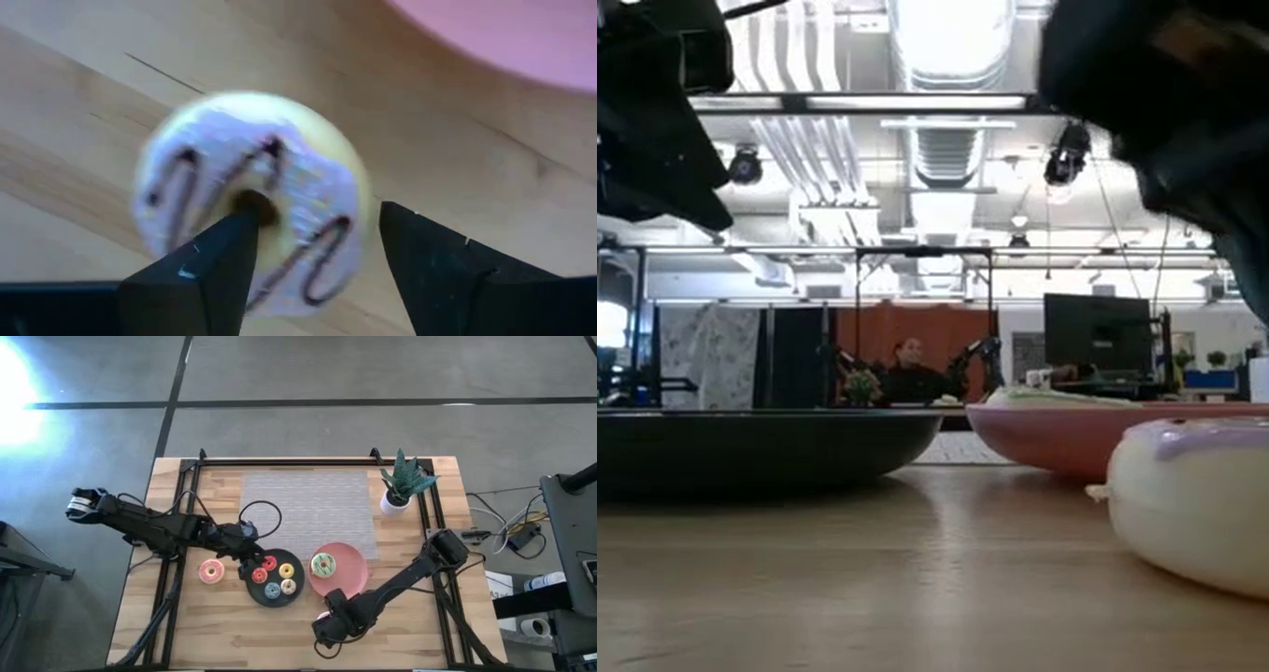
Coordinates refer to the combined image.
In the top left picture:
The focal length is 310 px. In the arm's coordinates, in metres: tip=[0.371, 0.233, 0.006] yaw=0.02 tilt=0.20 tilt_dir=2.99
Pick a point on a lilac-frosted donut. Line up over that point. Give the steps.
Lilac-frosted donut: at (256, 202)
Where the gripper would land: (325, 219)
Error right in the picture: about -0.022 m
Error up in the picture: about 0.010 m
Picture right, in the arm's axes = (cos(yaw), sin(yaw)) = (cos(0.02), sin(0.02)) = (1.000, 0.020)
Picture up, in the arm's axes = (-sin(yaw), cos(yaw)) = (-0.020, 1.000)
Move = error right * picture right + error up * picture up = -0.022 * (1.000, 0.020) + 0.010 * (-0.020, 1.000) = (-0.022, 0.010) m
Target = tip + move = (0.371, 0.233) + (-0.022, 0.010) = (0.349, 0.243) m
Length of the move = sqrt((-0.022)^2 + 0.010^2) = 0.024 m
Lined up before the move (within 0.02 m)? 0.024 >= 0.02, so no
